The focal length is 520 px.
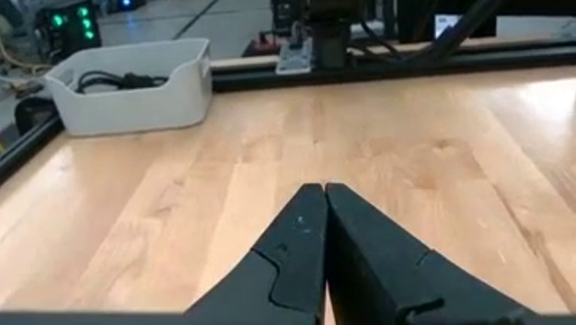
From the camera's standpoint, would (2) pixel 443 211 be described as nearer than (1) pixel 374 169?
Yes

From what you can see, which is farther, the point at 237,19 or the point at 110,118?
the point at 237,19

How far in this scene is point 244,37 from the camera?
4199 mm

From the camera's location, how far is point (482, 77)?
0.690 m

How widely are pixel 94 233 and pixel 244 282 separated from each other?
40.9cm

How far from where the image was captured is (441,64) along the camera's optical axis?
2.347 ft

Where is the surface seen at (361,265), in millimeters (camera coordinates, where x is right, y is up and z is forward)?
(10, -14, 74)

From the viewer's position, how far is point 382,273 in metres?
0.069

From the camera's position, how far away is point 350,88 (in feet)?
2.305

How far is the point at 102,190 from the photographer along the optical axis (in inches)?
20.00

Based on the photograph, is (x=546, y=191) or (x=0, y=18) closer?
(x=546, y=191)

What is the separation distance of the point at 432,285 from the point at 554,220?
1.232ft

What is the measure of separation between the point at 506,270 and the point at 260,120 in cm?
35.5

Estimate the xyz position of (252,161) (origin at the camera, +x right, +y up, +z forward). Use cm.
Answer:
(-3.7, 0.1, 53.5)

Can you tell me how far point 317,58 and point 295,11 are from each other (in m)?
0.073

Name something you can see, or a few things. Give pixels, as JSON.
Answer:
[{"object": "black cable", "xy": [112, 80]}]

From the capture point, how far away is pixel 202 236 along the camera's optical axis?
1.377 feet

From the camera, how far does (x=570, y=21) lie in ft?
2.948
